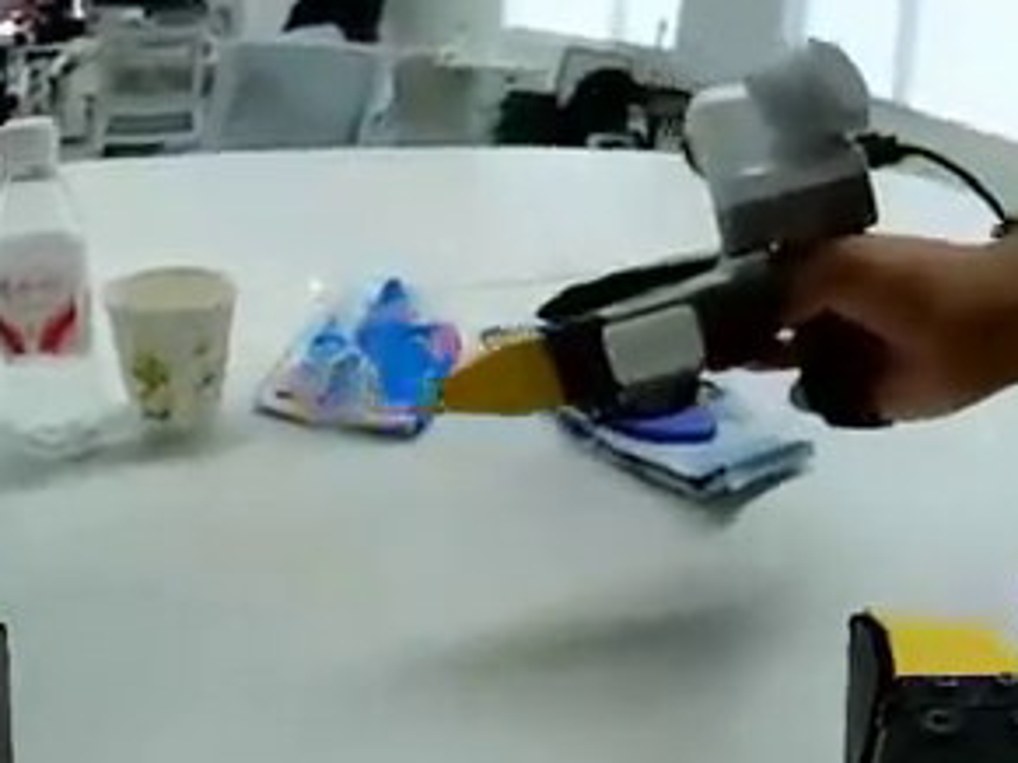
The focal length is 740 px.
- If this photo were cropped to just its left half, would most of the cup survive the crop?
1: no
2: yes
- 2
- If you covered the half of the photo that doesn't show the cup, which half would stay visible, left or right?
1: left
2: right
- 1
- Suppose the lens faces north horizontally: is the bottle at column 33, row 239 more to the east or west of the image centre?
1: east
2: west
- 2
